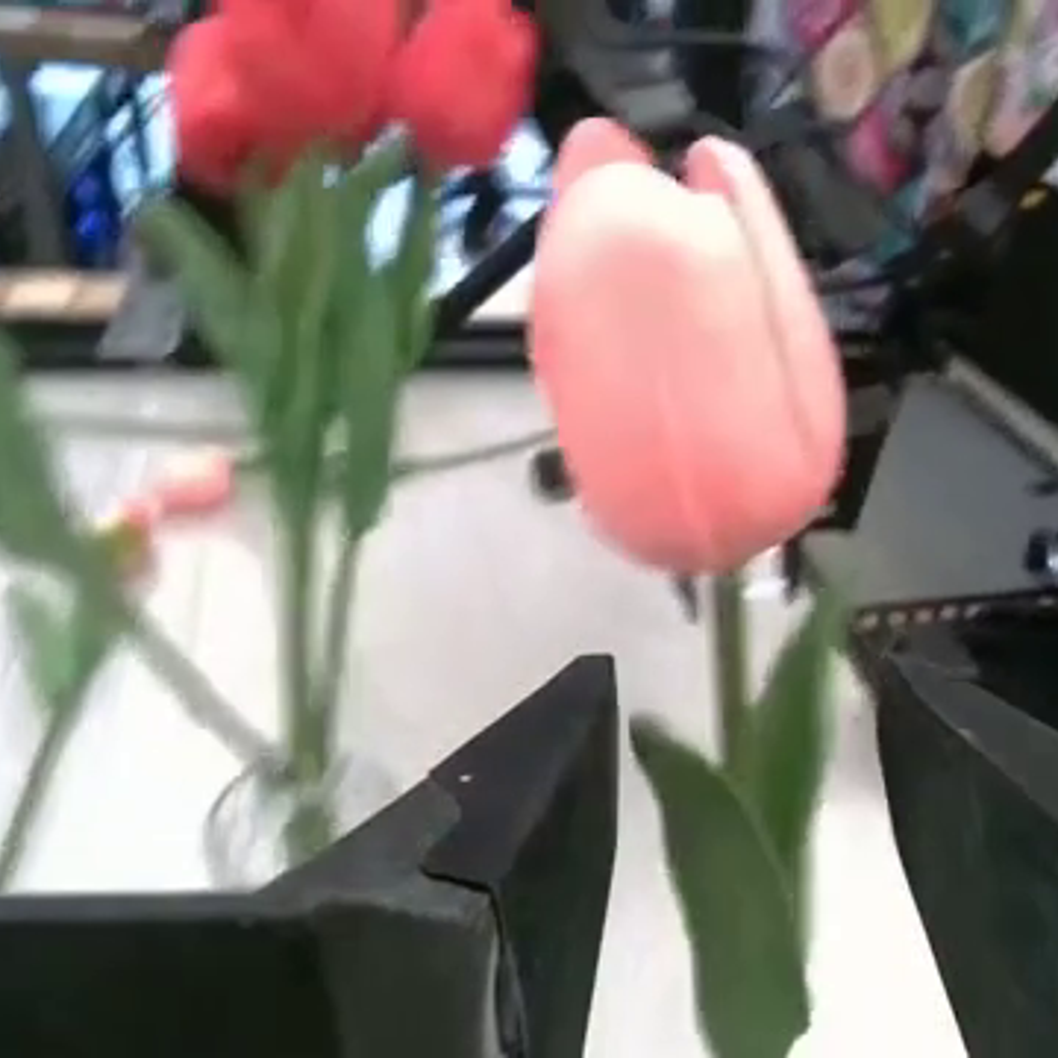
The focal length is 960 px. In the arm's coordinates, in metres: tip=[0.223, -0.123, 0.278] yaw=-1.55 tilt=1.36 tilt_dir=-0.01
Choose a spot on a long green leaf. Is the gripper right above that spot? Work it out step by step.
Long green leaf: at (733, 894)
Spot straight below the gripper: (714, 825)
Error right in the image ~ 0.005 m
Error up in the image ~ -0.001 m
Image right, in the arm's axes = (cos(yaw), sin(yaw)) = (cos(-1.55), sin(-1.55)) = (0.021, -1.000)
Image up, in the arm's axes = (-sin(yaw), cos(yaw)) = (1.000, 0.021)
Move = error right * image right + error up * image up = 0.005 * (0.021, -1.000) + (-0.001) * (1.000, 0.021) = (-0.001, -0.005) m
New position = tip + move = (0.223, -0.123) + (-0.001, -0.005) = (0.222, -0.128) m
Distance to move = sqrt((-0.001)**2 + (-0.005)**2) = 0.005 m
Lined up (within 0.02 m)? 0.005 < 0.02, so yes
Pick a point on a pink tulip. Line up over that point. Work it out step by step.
Pink tulip: at (742, 459)
Spot straight below the gripper: (714, 825)
Error right in the image ~ -0.006 m (measured in the arm's xy plane; from this camera angle, the point appears right of the landing spot)
Error up in the image ~ 0.012 m
Image right, in the arm's axes = (cos(yaw), sin(yaw)) = (cos(-1.55), sin(-1.55)) = (0.021, -1.000)
Image up, in the arm's axes = (-sin(yaw), cos(yaw)) = (1.000, 0.021)
Move = error right * image right + error up * image up = -0.006 * (0.021, -1.000) + 0.012 * (1.000, 0.021) = (0.012, 0.006) m
New position = tip + move = (0.223, -0.123) + (0.012, 0.006) = (0.235, -0.117) m
Distance to move = sqrt(0.012**2 + 0.006**2) = 0.013 m
Lined up already (within 0.02 m)? 0.013 < 0.02, so yes
